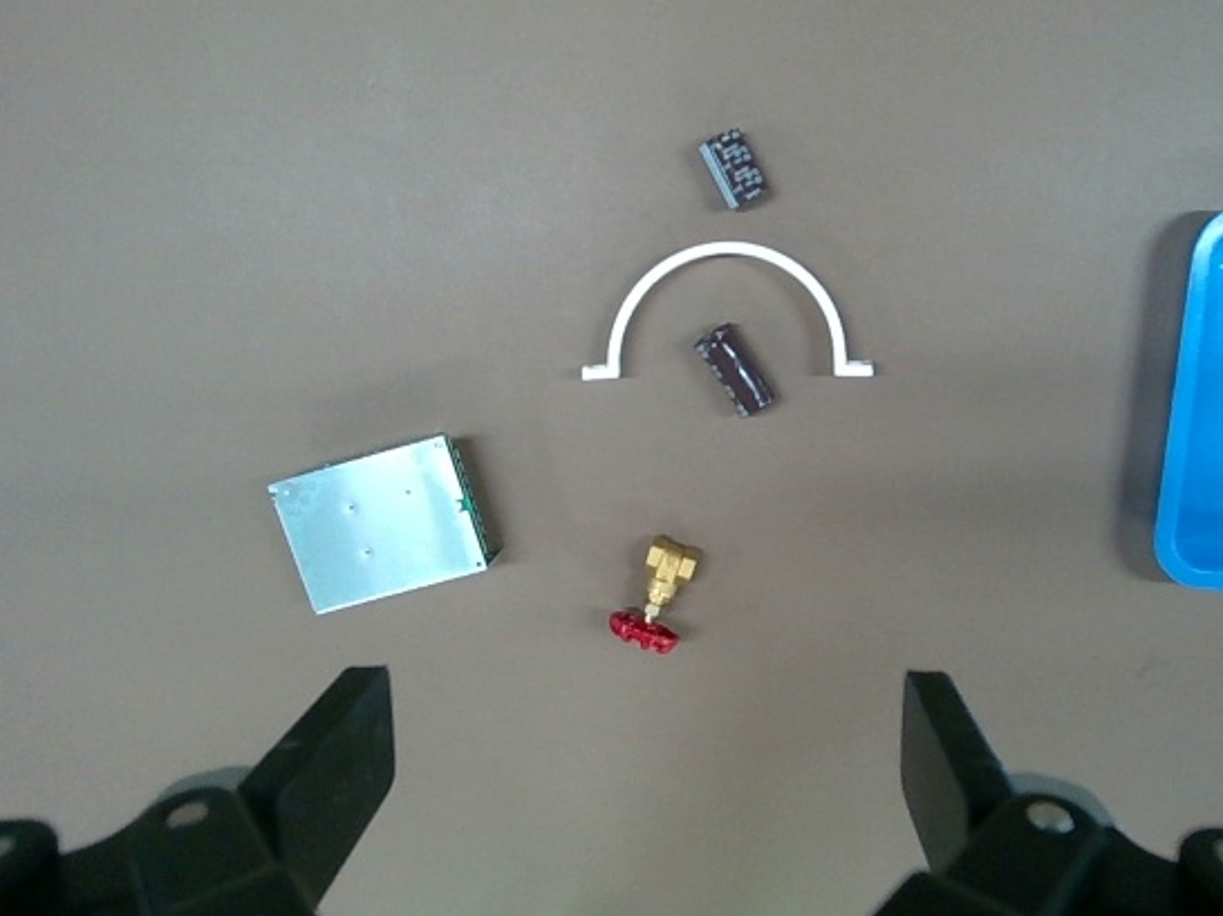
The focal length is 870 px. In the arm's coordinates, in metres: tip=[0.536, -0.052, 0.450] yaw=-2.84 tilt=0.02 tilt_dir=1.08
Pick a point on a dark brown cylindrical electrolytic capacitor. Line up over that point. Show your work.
Dark brown cylindrical electrolytic capacitor: pixel (722, 348)
Spot straight below the gripper: (699, 410)
Gap right in the picture ≈ 0.017 m
Gap up in the picture ≈ 0.045 m
Picture right, in the arm's axes = (cos(yaw), sin(yaw)) = (cos(-2.84), sin(-2.84)) = (-0.955, -0.297)
Picture up, in the arm's axes = (-sin(yaw), cos(yaw)) = (0.297, -0.955)
Move = gap right × picture right + gap up × picture up = 0.017 × (-0.955, -0.297) + 0.045 × (0.297, -0.955) = (-0.003, -0.048) m
Goal = tip + move = (0.536, -0.052) + (-0.003, -0.048) = (0.533, -0.100) m
Length of the move = √((-0.003)² + (-0.048)²) = 0.048 m
Lined up already (within 0.02 m)? 0.048 ≥ 0.02, so no
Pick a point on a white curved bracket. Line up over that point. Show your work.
White curved bracket: pixel (845, 368)
Spot straight below the gripper: (699, 410)
Gap right in the picture ≈ 0.101 m
Gap up in the picture ≈ 0.030 m
Picture right, in the arm's axes = (cos(yaw), sin(yaw)) = (cos(-2.84), sin(-2.84)) = (-0.955, -0.297)
Picture up, in the arm's axes = (-sin(yaw), cos(yaw)) = (0.297, -0.955)
Move = gap right × picture right + gap up × picture up = 0.101 × (-0.955, -0.297) + 0.030 × (0.297, -0.955) = (-0.088, -0.059) m
Goal = tip + move = (0.536, -0.052) + (-0.088, -0.059) = (0.448, -0.111) m
Length of the move = √((-0.088)² + (-0.059)²) = 0.106 m
Lined up already (within 0.02 m)? 0.106 ≥ 0.02, so no
